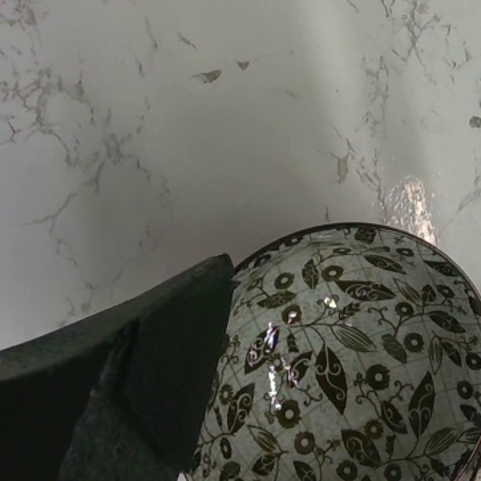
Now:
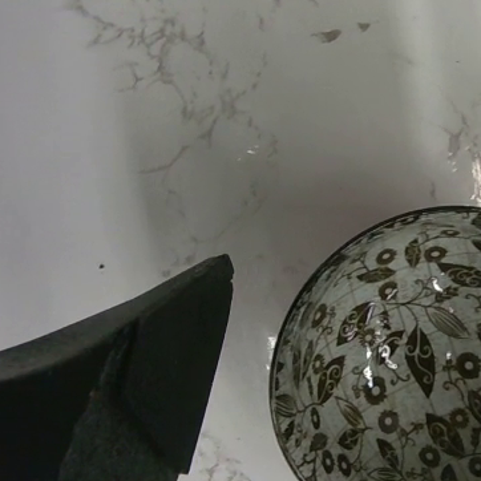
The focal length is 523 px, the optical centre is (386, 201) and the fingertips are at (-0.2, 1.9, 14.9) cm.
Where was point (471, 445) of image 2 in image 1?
[386, 454]
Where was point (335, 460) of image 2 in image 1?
out of view
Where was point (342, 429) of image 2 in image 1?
[256, 456]
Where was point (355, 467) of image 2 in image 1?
out of view
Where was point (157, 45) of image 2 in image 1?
[33, 97]
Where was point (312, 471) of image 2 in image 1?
out of view
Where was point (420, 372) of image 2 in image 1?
[332, 390]
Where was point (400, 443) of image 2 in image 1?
[317, 462]
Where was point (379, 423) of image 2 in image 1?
[295, 445]
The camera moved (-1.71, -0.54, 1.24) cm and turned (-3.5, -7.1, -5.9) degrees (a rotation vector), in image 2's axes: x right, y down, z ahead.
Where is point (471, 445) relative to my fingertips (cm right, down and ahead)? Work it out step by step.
In image 1: (386, 454)
Lens distortion: small
Corrected for the turn = (386, 454) rotated by (3.5, 7.1, 5.9) degrees = (426, 419)
Shift in x = 426 − 471 = -45 px
Pixels from centre = 426 − 386 = 40 px
Depth = (focal length × move right − pixels from centre × move ahead) / shift = (523 × (-1.71) − 40 × 1.24) / (-45) = (-894.33 − 49.6) / (-45) = -943.93 / (-45) = 21.0 cm
Right of the camera = (x − centre x) × depth / focal length = (471 − 386) × 21.0 / 523 = 3.4 cm
Down from the camera = (y − centre y) × depth / focal length = (445 − 201) × 21.0 / 523 = 9.8 cm
Offset = (right, down, depth) − fingertips = (3.4, 9.8, 21.0) − (-0.2, 1.9, 14.9) = (3.6, 7.9, 6.1) cm
Is that point where the fingertips would close? no
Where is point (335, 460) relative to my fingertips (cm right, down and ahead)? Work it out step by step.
In image 1: out of view, so can't triangulate
Depth ≈ 18.4 cm
Right of the camera = (x − centre x) × depth / focal length = (335 − 386) × 18.4 / 523 = -1.8 cm
Down from the camera = (y − centre y) × depth / focal length = (460 − 201) × 18.4 / 523 = 9.1 cm
Offset = (right, down, depth) − fingertips = (-1.8, 9.1, 18.4) − (-0.2, 1.9, 14.9) = (-1.6, 7.2, 3.5) cm
Is that point where the fingertips would close? no
